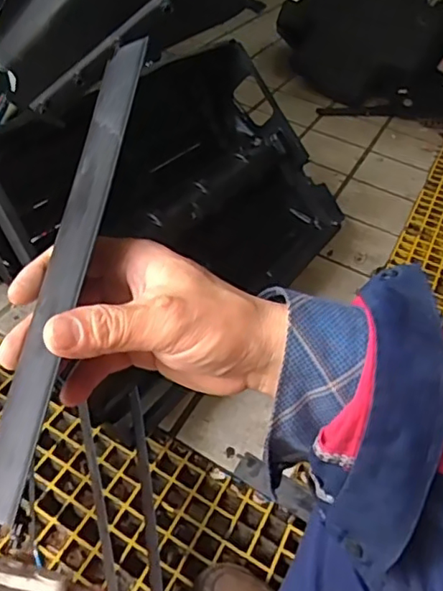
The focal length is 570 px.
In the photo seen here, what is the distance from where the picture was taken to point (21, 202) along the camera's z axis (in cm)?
105.7

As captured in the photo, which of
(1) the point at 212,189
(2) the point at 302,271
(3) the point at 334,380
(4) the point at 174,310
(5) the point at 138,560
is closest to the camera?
(4) the point at 174,310

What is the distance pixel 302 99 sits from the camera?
2145 mm

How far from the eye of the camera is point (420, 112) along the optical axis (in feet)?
7.05

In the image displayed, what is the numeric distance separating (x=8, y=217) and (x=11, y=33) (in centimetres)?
45.0

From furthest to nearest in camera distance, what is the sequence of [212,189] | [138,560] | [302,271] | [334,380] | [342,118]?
[342,118]
[302,271]
[212,189]
[138,560]
[334,380]

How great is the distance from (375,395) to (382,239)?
1311 millimetres

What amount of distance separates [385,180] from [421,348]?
1577mm

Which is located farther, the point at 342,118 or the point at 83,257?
the point at 342,118

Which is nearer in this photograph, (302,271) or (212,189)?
(212,189)

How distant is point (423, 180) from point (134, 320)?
174.0 cm

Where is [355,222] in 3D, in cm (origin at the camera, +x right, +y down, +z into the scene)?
(37.8, -20.9, 160.5)

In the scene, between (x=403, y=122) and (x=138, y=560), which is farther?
(x=403, y=122)

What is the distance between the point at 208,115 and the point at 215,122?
2.3 centimetres

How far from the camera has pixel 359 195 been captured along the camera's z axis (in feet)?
5.62

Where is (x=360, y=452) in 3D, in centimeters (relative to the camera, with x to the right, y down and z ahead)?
(7.7, 8.6, 33.9)

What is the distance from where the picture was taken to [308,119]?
204.9cm

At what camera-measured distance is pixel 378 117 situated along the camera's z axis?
209.5cm

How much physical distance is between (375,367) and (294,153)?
1114mm

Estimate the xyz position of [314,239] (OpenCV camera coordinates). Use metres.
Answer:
(0.225, -0.140, 1.387)

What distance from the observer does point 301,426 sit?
1.141ft

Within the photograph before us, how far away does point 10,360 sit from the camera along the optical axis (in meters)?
0.33

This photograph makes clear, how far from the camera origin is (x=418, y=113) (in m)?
2.14
